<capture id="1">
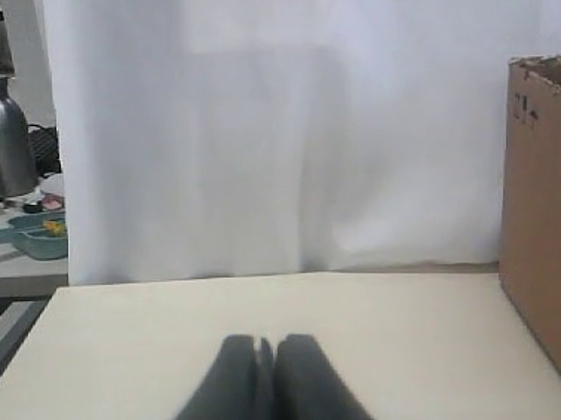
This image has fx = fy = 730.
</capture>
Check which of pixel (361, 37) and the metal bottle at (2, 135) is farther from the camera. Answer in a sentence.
The metal bottle at (2, 135) is deeper.

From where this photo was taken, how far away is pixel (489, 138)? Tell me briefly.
Roughly 681 millimeters.

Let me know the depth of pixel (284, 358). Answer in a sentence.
It's roughly 106 millimeters from the lens.

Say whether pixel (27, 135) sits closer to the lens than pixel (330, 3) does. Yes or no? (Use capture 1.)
no

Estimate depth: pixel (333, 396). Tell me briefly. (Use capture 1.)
Approximately 95 millimeters.

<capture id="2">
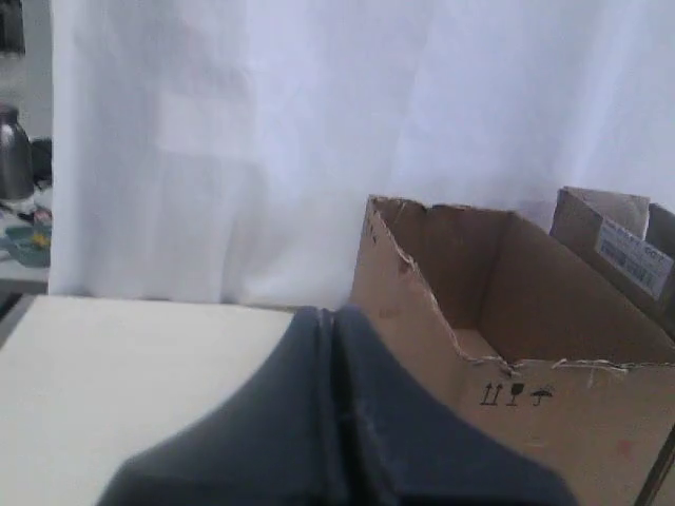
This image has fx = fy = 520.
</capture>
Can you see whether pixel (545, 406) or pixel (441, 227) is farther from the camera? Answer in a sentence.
Pixel (441, 227) is farther.

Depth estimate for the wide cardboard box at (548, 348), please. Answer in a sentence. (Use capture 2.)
The camera is 634 millimeters from the wide cardboard box at (548, 348).

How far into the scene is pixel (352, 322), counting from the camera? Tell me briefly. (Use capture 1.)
About 629 millimeters from the camera.

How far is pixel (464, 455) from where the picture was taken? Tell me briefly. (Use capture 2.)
62 millimeters.

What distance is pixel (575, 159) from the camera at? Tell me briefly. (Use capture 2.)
Depth: 756 millimeters.

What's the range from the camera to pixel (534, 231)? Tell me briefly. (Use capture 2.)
Close to 685 millimeters.

